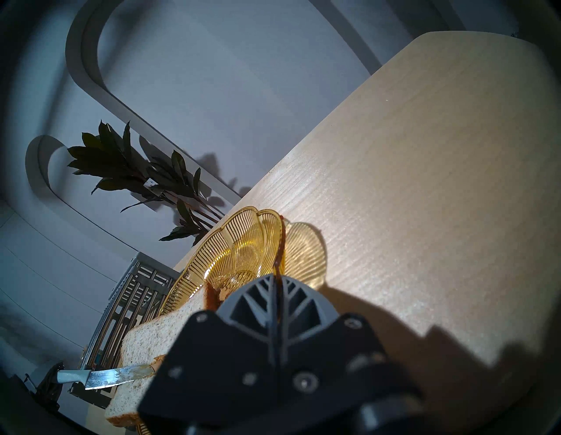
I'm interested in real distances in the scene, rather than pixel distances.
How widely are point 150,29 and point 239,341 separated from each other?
1.828 metres

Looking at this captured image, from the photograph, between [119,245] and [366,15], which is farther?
[119,245]

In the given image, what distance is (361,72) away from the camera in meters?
1.167

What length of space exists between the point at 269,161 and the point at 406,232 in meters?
1.632

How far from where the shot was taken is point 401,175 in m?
0.136

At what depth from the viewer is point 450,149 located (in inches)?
4.55

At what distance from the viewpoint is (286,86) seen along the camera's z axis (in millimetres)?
1221

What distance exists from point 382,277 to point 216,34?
1.464m

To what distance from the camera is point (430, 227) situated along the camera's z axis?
102 millimetres

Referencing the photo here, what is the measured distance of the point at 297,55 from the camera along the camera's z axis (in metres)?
1.120

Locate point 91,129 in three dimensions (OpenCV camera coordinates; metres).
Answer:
(-1.313, -0.623, 1.268)

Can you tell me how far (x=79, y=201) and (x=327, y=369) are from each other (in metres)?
2.619

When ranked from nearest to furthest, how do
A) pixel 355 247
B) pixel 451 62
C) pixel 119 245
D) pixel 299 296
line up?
pixel 299 296
pixel 355 247
pixel 451 62
pixel 119 245

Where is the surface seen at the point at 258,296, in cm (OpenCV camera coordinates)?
(-0.9, 3.4, 9.1)

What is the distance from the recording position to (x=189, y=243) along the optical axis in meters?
2.099

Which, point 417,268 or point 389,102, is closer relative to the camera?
point 417,268

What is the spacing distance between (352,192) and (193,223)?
1.491 meters

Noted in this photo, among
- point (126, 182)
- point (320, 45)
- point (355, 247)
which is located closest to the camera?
point (355, 247)

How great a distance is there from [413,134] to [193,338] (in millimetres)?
183

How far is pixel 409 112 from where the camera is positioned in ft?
0.543

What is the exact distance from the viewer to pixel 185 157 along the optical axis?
1590mm

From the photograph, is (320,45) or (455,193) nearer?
(455,193)

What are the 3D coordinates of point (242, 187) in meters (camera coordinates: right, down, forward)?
(-0.300, -0.257, 1.802)
